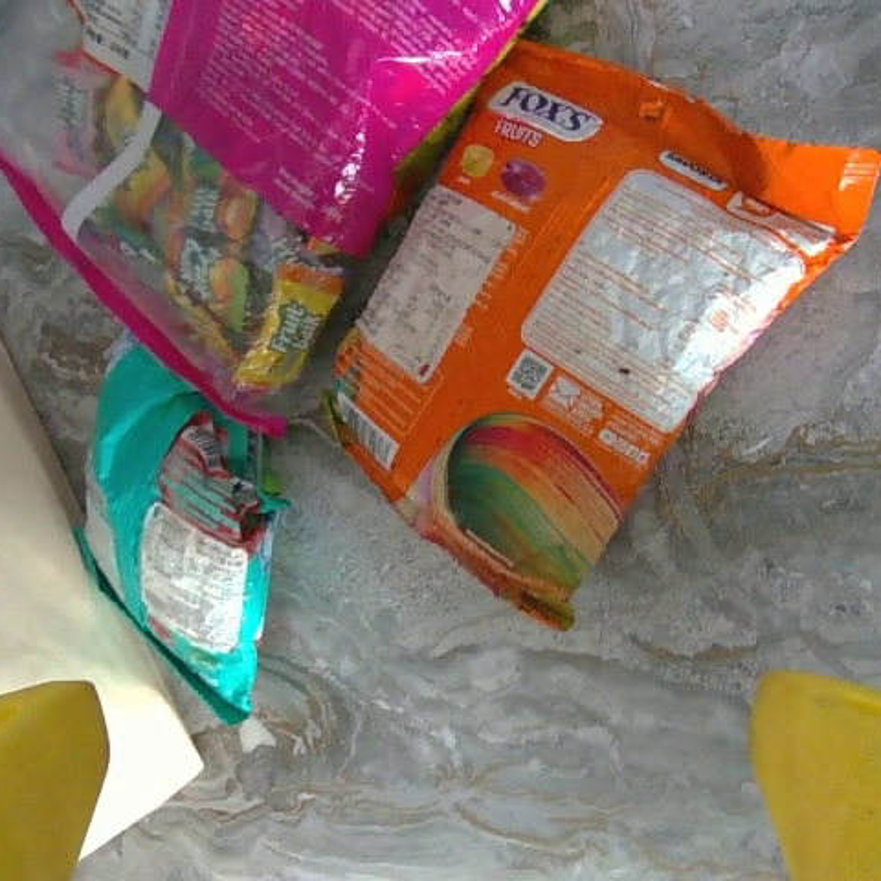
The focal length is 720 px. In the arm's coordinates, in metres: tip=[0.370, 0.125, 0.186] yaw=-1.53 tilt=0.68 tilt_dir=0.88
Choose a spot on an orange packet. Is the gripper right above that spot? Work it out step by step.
Orange packet: pixel (608, 239)
Going straight down, the gripper lands at: (687, 542)
Offset right in the picture ≈ -0.014 m
Offset up in the picture ≈ 0.093 m
Picture right, in the arm's axes = (cos(yaw), sin(yaw)) = (cos(-1.53), sin(-1.53)) = (0.041, -0.999)
Picture up, in the arm's axes = (-sin(yaw), cos(yaw)) = (0.999, 0.041)
Move = offset right × picture right + offset up × picture up = -0.014 × (0.041, -0.999) + 0.093 × (0.999, 0.041) = (0.092, 0.018) m
Goal = tip + move = (0.370, 0.125) + (0.092, 0.018) = (0.462, 0.143) m
Length of the move = √(0.092² + 0.018²) = 0.094 m
Lined up (within 0.02 m)? 0.094 ≥ 0.02, so no
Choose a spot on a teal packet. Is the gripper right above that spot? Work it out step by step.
Teal packet: pixel (184, 505)
Going straight down, the gripper lands at: (687, 542)
Offset right in the picture ≈ -0.175 m
Offset up in the picture ≈ 0.011 m
Picture right, in the arm's axes = (cos(yaw), sin(yaw)) = (cos(-1.53), sin(-1.53)) = (0.041, -0.999)
Picture up, in the arm's axes = (-sin(yaw), cos(yaw)) = (0.999, 0.041)
Move = offset right × picture right + offset up × picture up = -0.175 × (0.041, -0.999) + 0.011 × (0.999, 0.041) = (0.004, 0.175) m
Goal = tip + move = (0.370, 0.125) + (0.004, 0.175) = (0.374, 0.300) m
Length of the move = √(0.004² + 0.175²) = 0.175 m
Lined up (within 0.02 m)? 0.175 ≥ 0.02, so no
